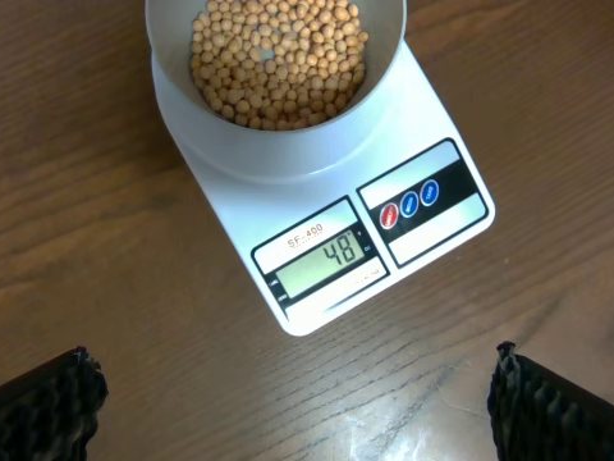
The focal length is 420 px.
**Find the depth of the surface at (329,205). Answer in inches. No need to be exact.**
Roughly 10 inches.

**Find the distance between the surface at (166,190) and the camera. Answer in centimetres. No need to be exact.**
Roughly 26 centimetres.

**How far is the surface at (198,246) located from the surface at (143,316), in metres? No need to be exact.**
Roughly 0.06 metres.

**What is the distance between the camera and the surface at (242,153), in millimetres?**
Roughly 207 millimetres.

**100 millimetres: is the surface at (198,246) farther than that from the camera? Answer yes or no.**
Yes.

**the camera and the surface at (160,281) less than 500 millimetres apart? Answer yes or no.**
Yes.

